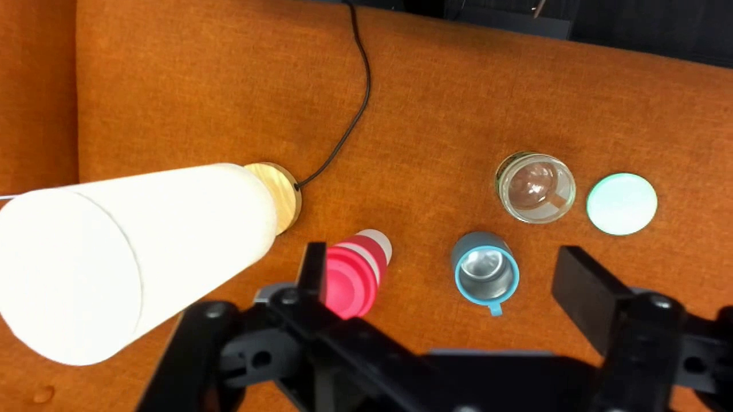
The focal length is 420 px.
Prompt: What's the camera's distance to the light green lid at x=622, y=204? Use cm. No need to be exact. Don't use digits.
Response: Fifty-seven centimetres

Prompt: Estimate the camera's range to the jar at x=535, y=187. Use cm. No need to be exact. Don't use digits.
Response: Fifty-three centimetres

Prompt: Would the spot at pixel x=129, y=388 be farther from the viewpoint than the spot at pixel x=619, y=261?
Response: Yep

